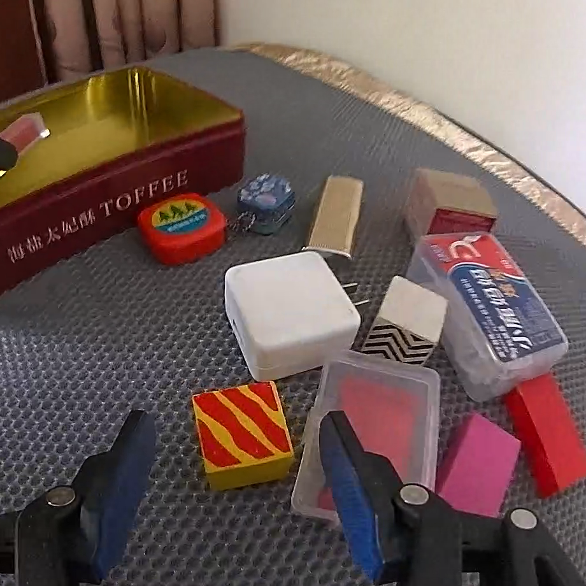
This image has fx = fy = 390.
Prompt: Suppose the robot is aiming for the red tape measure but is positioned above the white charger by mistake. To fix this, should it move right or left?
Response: left

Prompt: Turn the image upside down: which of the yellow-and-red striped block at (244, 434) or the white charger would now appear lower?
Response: the white charger

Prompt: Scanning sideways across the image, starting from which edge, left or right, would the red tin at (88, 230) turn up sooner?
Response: left

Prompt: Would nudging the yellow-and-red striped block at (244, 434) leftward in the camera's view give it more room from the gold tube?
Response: yes

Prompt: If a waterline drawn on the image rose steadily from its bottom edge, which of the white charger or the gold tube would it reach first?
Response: the white charger

